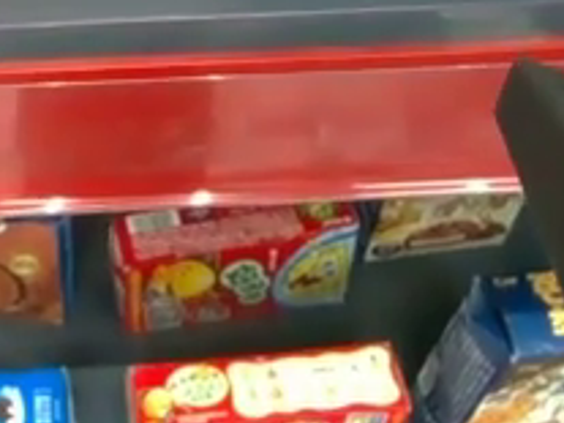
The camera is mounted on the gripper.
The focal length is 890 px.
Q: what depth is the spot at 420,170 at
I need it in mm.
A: 233 mm.
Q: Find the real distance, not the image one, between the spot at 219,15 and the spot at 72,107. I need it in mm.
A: They're about 41 mm apart.
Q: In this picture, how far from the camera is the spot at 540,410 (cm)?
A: Somewhere near 49 cm.
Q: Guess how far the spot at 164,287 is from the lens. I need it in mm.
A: Around 527 mm.
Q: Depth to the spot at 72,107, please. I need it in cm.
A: Close to 20 cm.
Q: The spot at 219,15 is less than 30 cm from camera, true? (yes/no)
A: Yes
